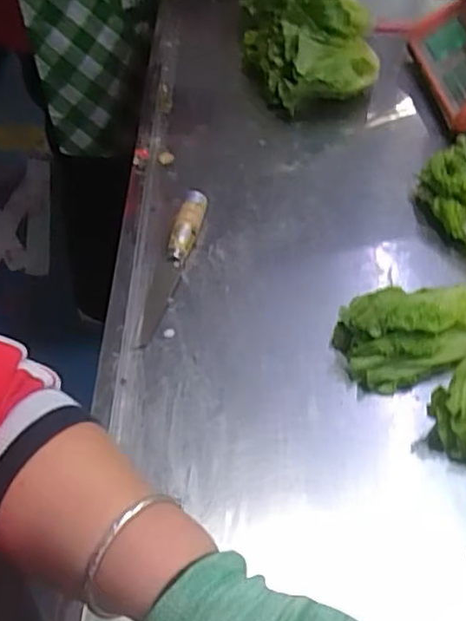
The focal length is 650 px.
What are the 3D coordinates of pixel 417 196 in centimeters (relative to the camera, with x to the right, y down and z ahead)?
(21.5, -13.2, 74.6)

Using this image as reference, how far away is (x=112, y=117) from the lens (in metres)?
1.250

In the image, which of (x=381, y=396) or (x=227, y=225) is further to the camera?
(x=227, y=225)

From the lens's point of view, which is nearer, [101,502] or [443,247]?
[101,502]

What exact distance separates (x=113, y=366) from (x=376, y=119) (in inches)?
22.50

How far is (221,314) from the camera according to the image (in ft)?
2.140

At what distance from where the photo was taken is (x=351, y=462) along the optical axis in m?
0.538

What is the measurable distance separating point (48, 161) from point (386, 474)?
171.4 cm

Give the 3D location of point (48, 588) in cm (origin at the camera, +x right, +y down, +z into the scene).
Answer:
(-8.5, 12.9, 30.1)

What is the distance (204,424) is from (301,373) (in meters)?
0.105

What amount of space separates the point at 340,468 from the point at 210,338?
0.583 feet

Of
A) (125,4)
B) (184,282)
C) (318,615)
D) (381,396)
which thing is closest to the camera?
(318,615)

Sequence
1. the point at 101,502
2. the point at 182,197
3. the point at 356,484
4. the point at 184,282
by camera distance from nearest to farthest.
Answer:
the point at 101,502 < the point at 356,484 < the point at 184,282 < the point at 182,197

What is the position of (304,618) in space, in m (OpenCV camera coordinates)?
(0.029, 0.124, 0.252)

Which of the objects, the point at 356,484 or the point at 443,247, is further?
the point at 443,247

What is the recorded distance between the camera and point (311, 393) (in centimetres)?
58.7

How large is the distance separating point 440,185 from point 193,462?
1.352 feet

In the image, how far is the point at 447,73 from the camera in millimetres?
892

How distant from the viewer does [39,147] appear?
79.21 inches

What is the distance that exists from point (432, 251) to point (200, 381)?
0.993 ft

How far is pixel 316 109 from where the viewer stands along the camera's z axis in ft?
2.861

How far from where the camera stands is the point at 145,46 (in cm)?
115.8

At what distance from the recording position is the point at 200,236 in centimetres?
72.6
